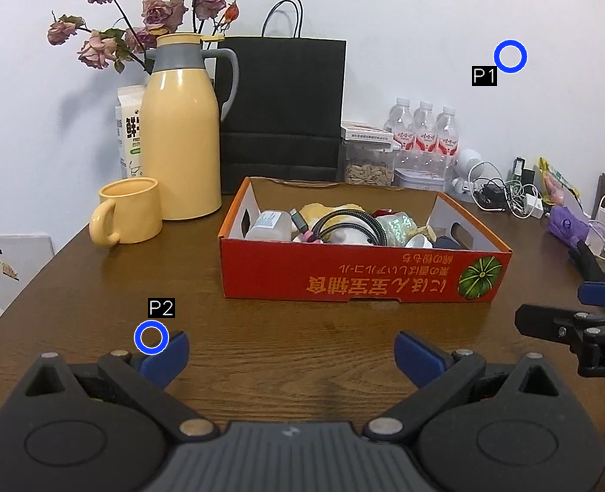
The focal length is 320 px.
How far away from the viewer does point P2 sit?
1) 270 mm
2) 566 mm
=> 1
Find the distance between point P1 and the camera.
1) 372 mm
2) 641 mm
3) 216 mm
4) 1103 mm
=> 2
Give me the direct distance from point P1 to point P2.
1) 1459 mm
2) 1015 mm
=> 2
